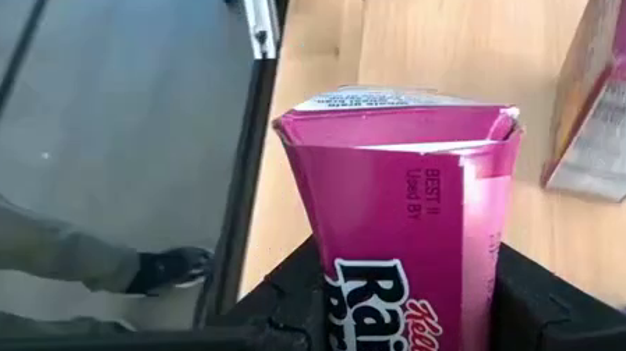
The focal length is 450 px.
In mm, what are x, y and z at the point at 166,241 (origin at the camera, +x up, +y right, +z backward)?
(-187, -410, -1329)

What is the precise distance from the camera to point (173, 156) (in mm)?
1437

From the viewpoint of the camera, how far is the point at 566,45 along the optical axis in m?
0.263

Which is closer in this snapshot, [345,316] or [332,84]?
[345,316]

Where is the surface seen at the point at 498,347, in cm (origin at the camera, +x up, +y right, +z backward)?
(-3.1, 3.3, -7.8)

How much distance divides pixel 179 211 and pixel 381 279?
134.5cm

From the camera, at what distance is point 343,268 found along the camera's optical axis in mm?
74

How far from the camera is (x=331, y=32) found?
0.377 m

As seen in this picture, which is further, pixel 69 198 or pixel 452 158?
pixel 69 198

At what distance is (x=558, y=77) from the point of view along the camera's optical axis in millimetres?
257

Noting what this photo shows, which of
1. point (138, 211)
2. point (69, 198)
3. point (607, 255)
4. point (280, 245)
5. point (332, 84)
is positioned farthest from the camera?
point (69, 198)

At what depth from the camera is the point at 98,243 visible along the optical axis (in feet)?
3.591

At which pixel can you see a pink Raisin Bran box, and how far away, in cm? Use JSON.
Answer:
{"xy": [406, 241], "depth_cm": 7.0}

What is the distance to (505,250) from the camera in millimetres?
84

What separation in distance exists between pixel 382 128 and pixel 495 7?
10.58 inches

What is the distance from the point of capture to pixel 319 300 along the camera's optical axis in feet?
0.243

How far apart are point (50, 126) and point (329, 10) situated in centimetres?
156.8

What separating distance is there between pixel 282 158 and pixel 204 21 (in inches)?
56.06
